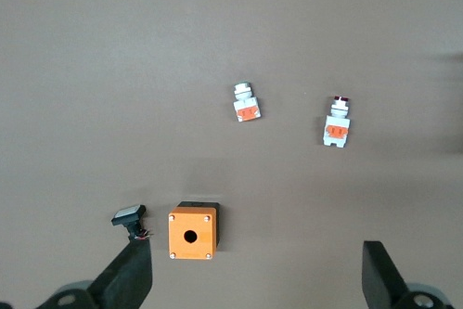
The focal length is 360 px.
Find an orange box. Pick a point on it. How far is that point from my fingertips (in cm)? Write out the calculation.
Where the fingertips would meet: at (256, 261), depth ≈ 16.4 cm
Orange box: at (193, 219), depth ≈ 58.0 cm
Ahead = object depth − fingertip depth = 58.0 − 16.4 = 41.6 cm
Right of the fingertips ≈ -12.9 cm
Down from the fingertips ≈ 8.9 cm
Distance = √(ahead² + right² + down²) = √(41.6² + (-12.9)² + 8.9²) = 44.5 cm
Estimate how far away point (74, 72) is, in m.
0.620
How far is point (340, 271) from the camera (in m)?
0.647
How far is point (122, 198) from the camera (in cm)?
64.3
